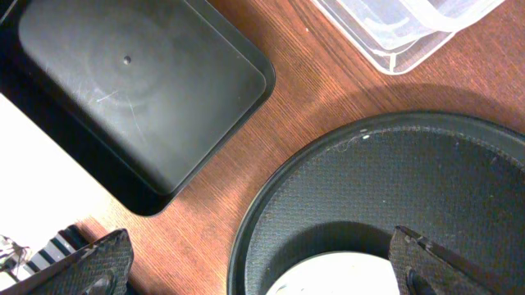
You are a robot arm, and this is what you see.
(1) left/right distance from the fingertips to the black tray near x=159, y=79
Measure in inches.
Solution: Just about 4.2 inches left.
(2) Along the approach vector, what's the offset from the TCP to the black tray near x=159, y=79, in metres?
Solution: About 0.202 metres along the axis.
